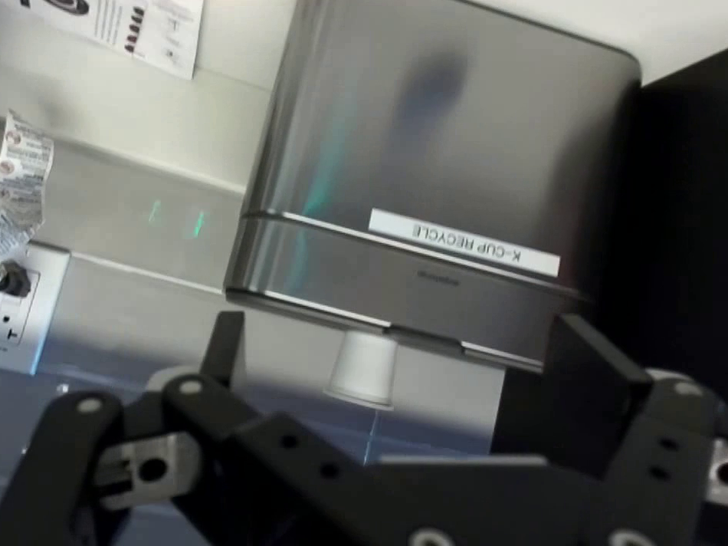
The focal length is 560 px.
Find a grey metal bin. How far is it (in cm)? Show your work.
Position in the image: (430, 162)
Opposite edges: (264, 131), (601, 220)
Span in the image = sqrt((601 - 264)^2 + (220 - 131)^2) = 349 px
Physical span ≈ 21.9 cm
Distance = focal length * physical span / span in the image = 560 * 21.9 / 349 = 35.1 cm
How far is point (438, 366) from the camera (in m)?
0.599
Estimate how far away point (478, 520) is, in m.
0.083
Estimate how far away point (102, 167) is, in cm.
52.5
